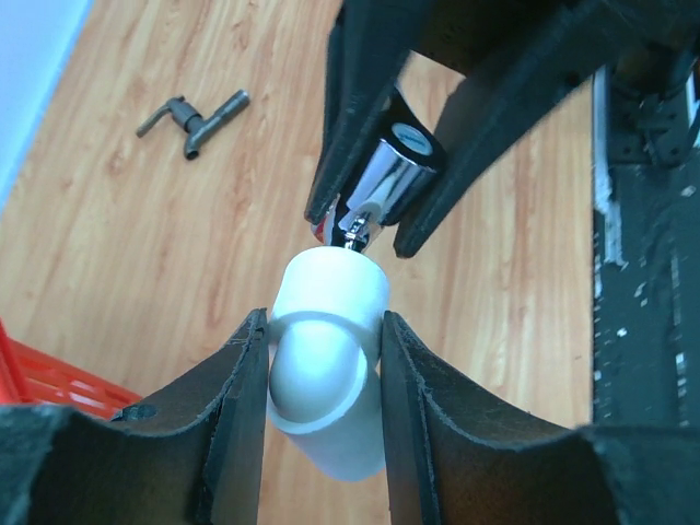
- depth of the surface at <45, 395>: 28.7 cm.
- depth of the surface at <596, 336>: 41.6 cm.
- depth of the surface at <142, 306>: 51.1 cm.
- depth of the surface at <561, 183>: 47.4 cm.
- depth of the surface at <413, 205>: 17.4 cm.
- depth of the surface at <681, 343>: 39.8 cm.
